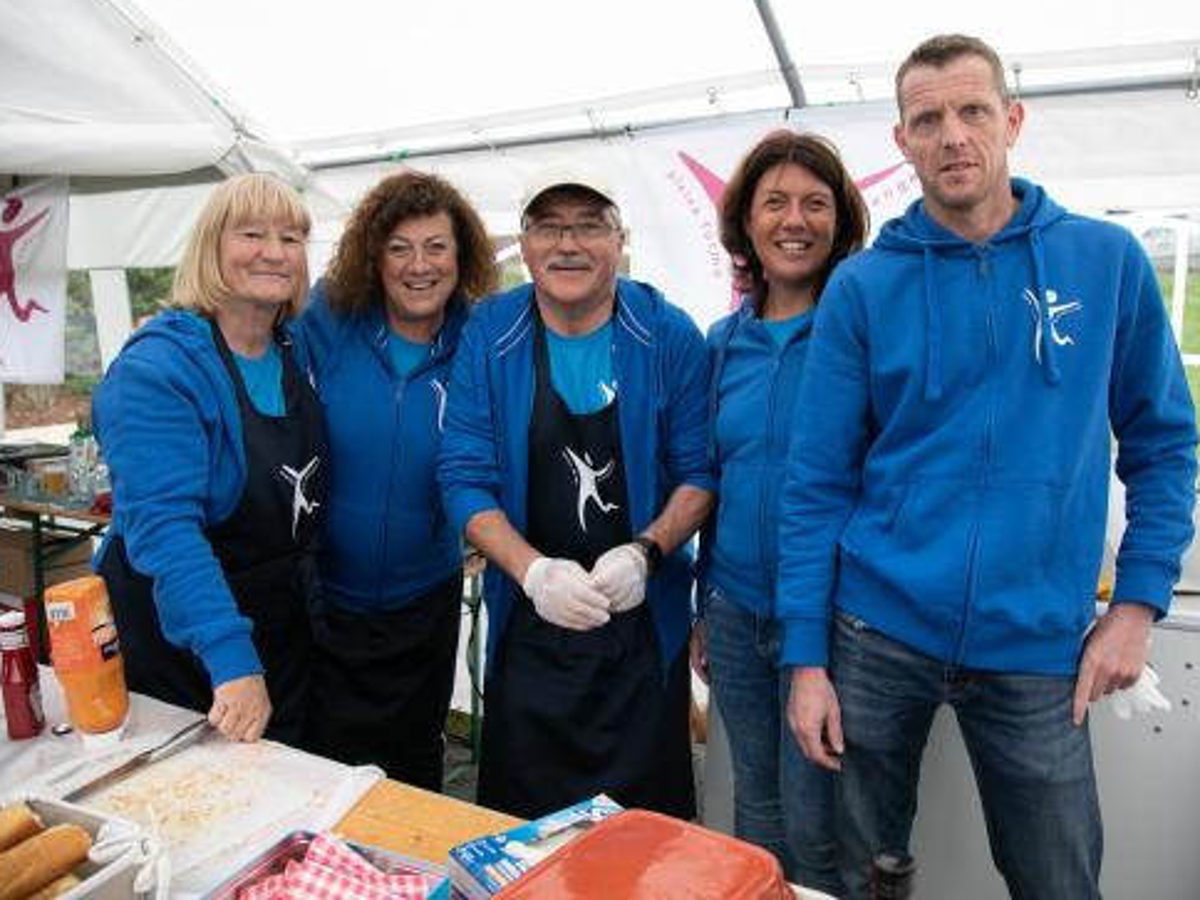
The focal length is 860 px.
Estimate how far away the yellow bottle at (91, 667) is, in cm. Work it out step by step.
Edges: (69, 580), (103, 740)
Physical size ≈ 24.8 cm
Size in pixels = sqrt((103 - 69)^2 + (740 - 580)^2) = 164 px
Distance = focal length * physical size / size in pixels = 860 * 24.8 / 164 = 130.0 cm
